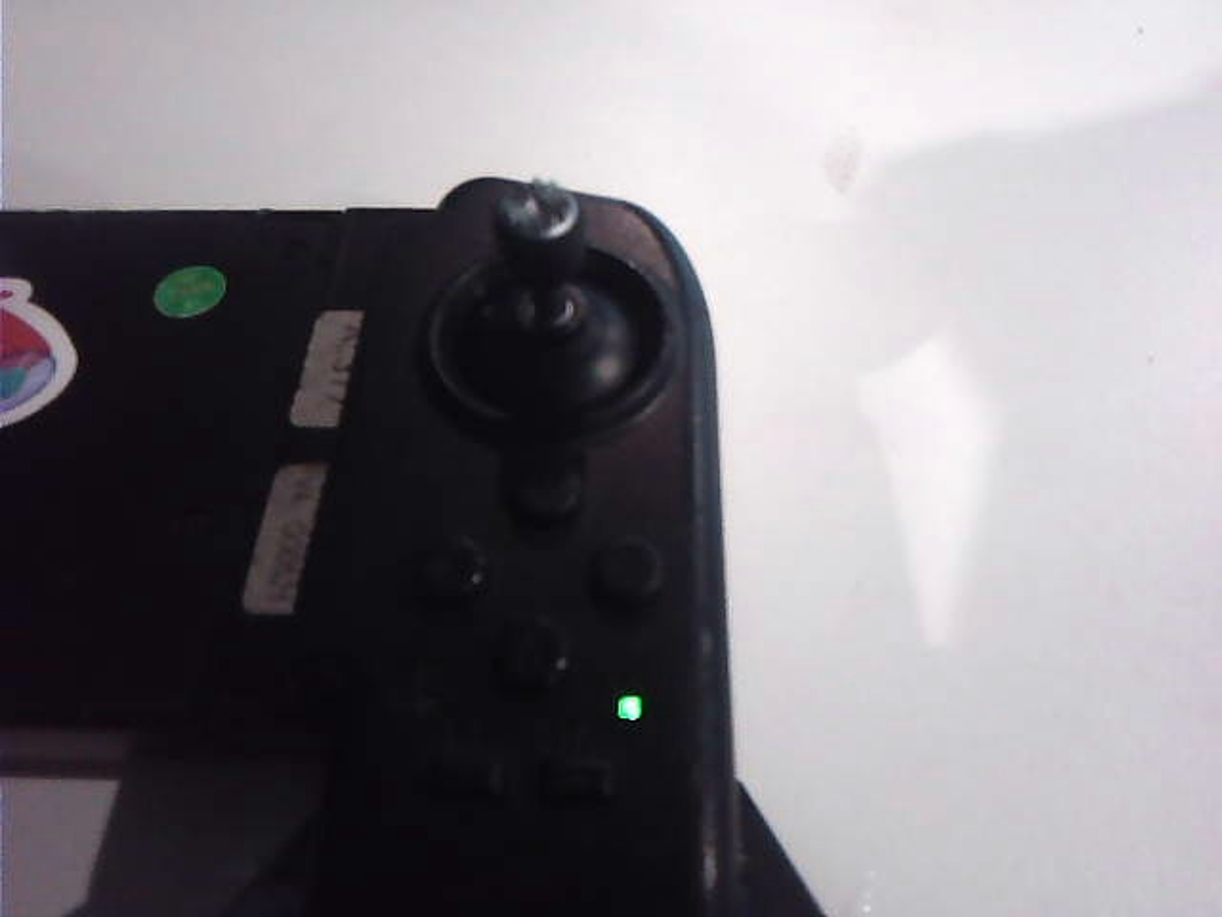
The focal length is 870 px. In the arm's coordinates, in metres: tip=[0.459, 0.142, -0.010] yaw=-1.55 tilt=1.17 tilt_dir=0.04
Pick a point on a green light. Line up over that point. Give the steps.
Green light: pixel (629, 709)
Going straight down, the gripper lands at: (541, 793)
Offset right in the image ~ 0.010 m
Offset up in the image ~ 0.003 m
Image right, in the arm's axes = (cos(yaw), sin(yaw)) = (cos(-1.55), sin(-1.55)) = (0.021, -1.000)
Image up, in the arm's axes = (-sin(yaw), cos(yaw)) = (1.000, 0.021)
Move = offset right * image right + offset up * image up = 0.010 * (0.021, -1.000) + 0.003 * (1.000, 0.021) = (0.003, -0.010) m
New position = tip + move = (0.459, 0.142) + (0.003, -0.010) = (0.462, 0.132) m
Distance to move = sqrt(0.003**2 + (-0.010)**2) = 0.010 m
Lined up to begin with (within 0.02 m)? 0.010 < 0.02, so yes
